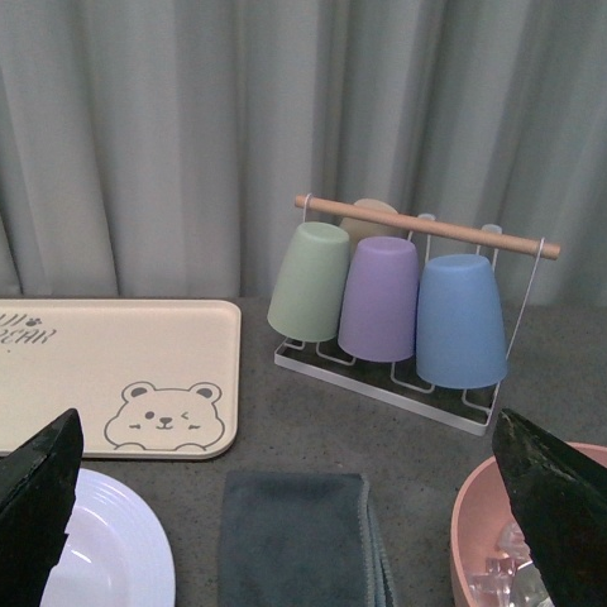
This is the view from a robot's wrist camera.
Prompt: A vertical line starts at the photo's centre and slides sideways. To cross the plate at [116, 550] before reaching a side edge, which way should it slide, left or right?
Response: Left

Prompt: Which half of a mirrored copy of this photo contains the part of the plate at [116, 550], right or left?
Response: Right

